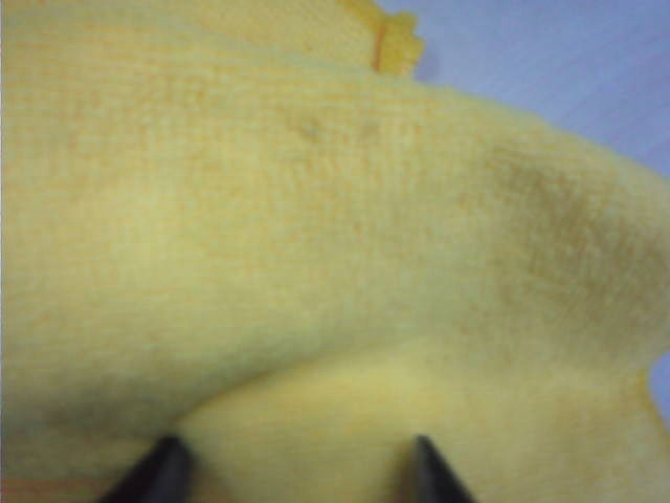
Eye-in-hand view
What translation of the gripper, in its own frame, lands the fingertips on the rag located at x=314, y=209? Answer: right 0.3 centimeters, up 3.8 centimeters, forward 2.9 centimeters
